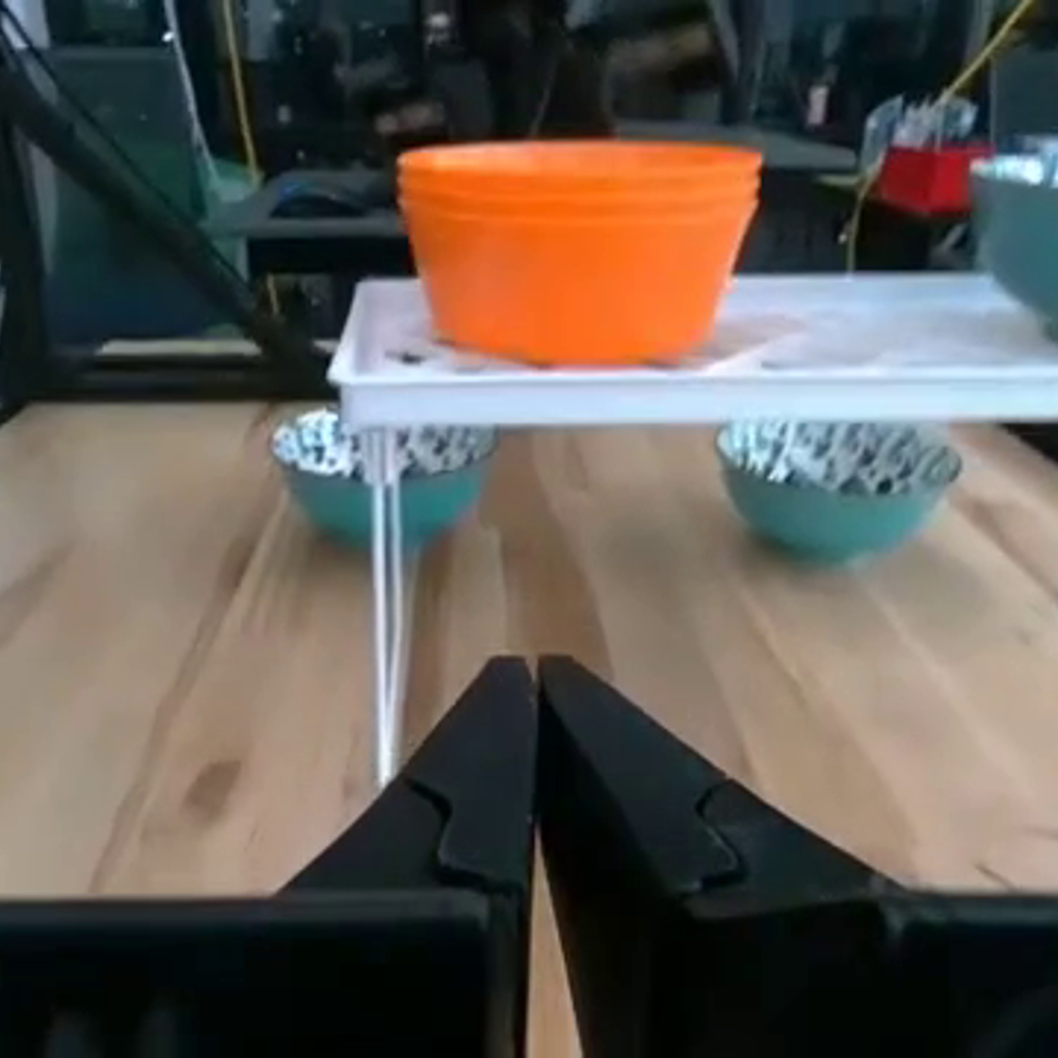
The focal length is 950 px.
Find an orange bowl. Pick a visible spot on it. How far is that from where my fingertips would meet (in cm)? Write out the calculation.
Where the fingertips would meet: pixel (542, 696), depth ≈ 10.9 cm
Orange bowl: pixel (559, 292), depth ≈ 28.3 cm
Forward = object depth - fingertip depth = 28.3 - 10.9 = 17.4 cm
Right of the fingertips ≈ 2.2 cm
Down from the fingertips ≈ -9.1 cm
Straight-line distance = √(forward² + right² + down²) = √(17.4² + 2.2² + (-9.1)²) = 19.8 cm
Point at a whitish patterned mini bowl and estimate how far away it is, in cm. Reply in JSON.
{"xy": [442, 509], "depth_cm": 49.4}
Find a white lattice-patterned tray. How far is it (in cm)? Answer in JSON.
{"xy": [839, 348], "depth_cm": 33.0}
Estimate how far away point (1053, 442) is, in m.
0.637
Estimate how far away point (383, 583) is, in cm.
30.6
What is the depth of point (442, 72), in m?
0.438
